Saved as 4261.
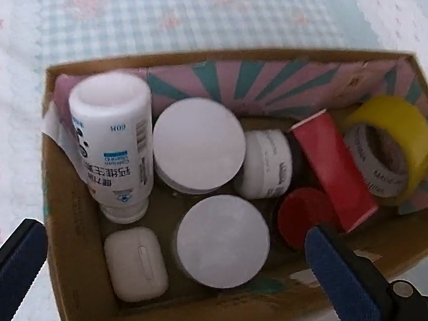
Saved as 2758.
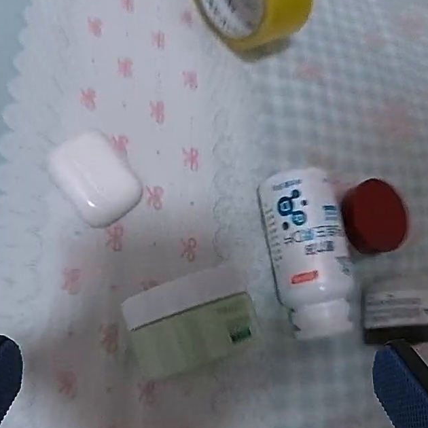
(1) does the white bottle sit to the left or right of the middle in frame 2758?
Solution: right
